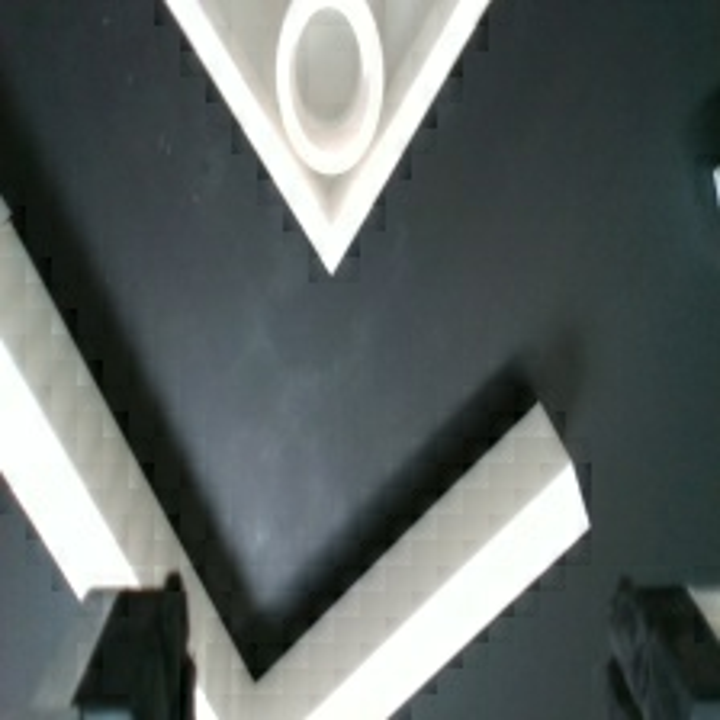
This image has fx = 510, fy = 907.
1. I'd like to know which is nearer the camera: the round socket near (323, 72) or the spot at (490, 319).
The round socket near (323, 72) is nearer the lens.
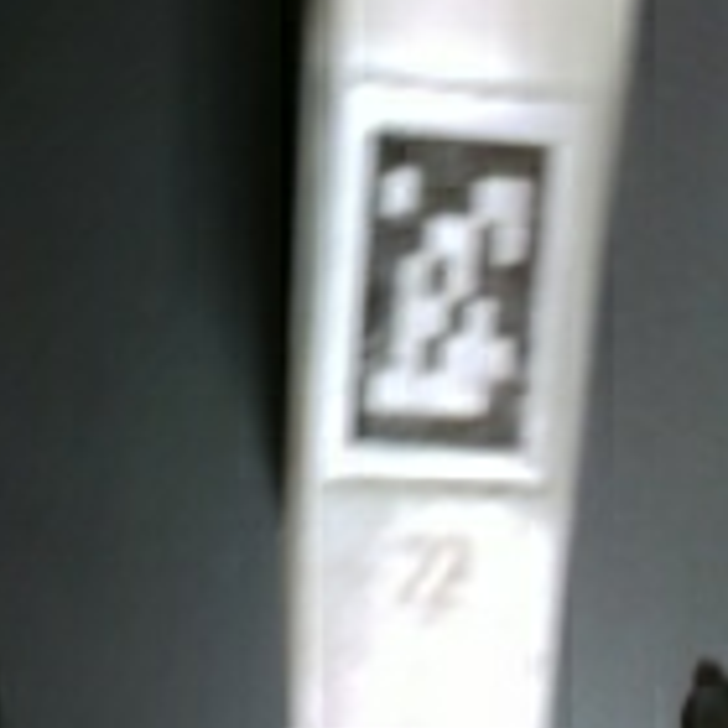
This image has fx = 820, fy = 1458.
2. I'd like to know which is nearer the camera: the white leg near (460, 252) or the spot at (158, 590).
The white leg near (460, 252) is nearer the lens.
